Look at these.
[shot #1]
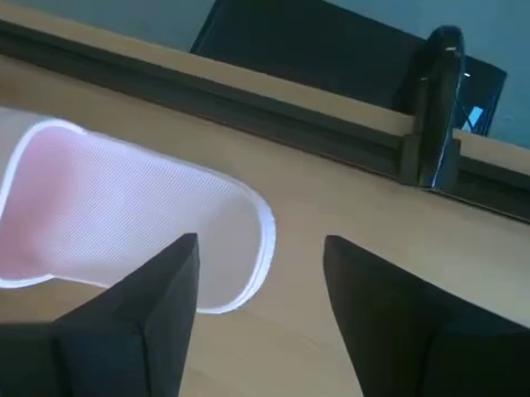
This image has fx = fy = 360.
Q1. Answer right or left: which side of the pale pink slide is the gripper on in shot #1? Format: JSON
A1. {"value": "right"}

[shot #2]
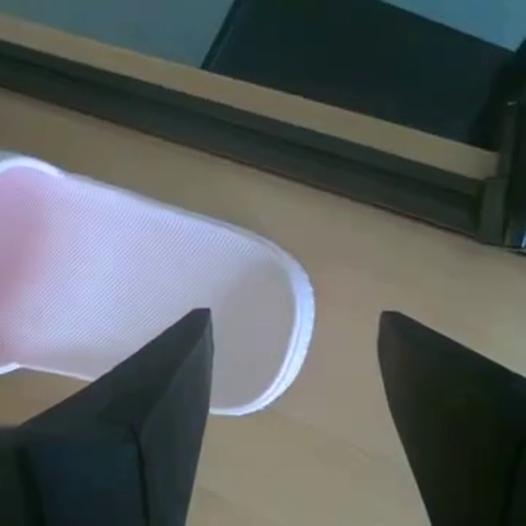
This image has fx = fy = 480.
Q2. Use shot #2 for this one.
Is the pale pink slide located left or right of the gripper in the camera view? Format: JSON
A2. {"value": "left"}

